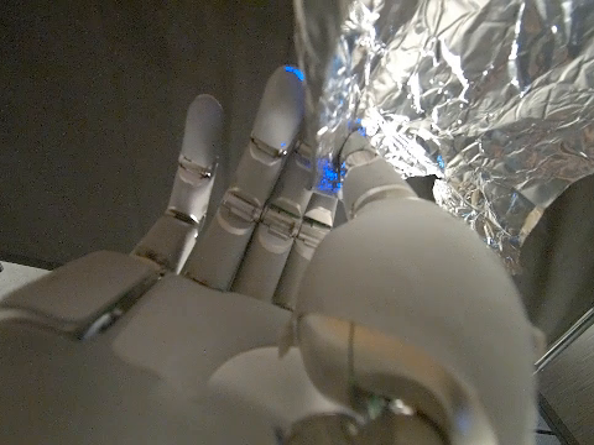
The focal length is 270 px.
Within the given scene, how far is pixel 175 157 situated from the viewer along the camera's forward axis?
0.507 meters

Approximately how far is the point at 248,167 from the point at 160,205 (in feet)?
1.719

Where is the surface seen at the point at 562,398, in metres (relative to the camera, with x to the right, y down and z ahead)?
(1.429, 0.889, 1.618)

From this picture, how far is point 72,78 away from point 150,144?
0.145m

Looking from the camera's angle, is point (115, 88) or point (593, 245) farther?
point (593, 245)

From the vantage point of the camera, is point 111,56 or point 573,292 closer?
point 111,56

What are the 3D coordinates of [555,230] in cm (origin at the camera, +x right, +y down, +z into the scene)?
(55.6, 1.8, 65.8)

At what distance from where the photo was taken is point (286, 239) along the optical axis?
121mm

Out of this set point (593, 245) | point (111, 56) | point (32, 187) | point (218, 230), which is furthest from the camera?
point (593, 245)

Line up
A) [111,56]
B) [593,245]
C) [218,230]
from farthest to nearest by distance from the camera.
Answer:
[593,245] → [111,56] → [218,230]

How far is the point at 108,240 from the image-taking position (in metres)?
0.606

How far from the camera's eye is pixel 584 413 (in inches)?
60.33

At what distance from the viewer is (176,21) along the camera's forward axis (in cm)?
40.2

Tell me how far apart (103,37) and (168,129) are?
0.483 feet

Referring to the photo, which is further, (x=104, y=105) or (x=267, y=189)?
(x=104, y=105)

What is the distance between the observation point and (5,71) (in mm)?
418

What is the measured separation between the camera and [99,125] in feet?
1.532

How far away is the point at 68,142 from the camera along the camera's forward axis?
481 millimetres

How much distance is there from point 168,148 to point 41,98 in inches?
8.68

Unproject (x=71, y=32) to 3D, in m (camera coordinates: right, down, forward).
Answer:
(-0.346, -0.268, 0.397)

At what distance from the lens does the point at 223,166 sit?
522 mm

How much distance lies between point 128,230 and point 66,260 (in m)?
0.212

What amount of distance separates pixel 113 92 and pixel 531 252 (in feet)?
2.999
